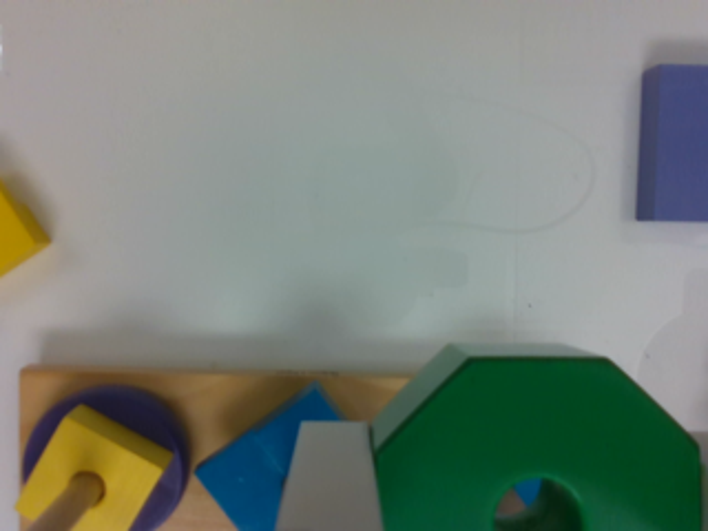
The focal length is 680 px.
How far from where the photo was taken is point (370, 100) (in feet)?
1.15

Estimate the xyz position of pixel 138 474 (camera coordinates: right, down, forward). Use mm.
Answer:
(-96, 93, 304)

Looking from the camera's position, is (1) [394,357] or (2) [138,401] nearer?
(2) [138,401]

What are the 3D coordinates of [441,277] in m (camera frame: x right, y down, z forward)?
(0.046, 0.007, 0.359)

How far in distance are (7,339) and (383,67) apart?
9.47 inches

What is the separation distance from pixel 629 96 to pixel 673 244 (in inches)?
3.19

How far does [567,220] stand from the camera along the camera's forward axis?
359 mm

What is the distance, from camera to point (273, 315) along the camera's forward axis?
1.176 ft

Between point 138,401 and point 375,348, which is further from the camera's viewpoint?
point 375,348

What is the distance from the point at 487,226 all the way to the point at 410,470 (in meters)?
0.26

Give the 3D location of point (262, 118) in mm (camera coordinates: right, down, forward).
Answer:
(-48, -75, 351)

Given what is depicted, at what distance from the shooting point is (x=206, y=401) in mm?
341

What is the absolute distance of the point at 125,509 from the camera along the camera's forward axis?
12.03 inches

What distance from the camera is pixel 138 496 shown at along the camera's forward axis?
0.30m

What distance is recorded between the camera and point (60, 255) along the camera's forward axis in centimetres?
35.4

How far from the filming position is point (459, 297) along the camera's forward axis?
360 millimetres

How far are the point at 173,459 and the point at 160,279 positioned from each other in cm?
9.1

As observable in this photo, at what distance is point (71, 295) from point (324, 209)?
0.14 metres

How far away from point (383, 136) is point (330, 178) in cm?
3.5

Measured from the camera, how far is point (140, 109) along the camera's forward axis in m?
0.35

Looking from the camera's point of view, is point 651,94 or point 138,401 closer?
point 138,401
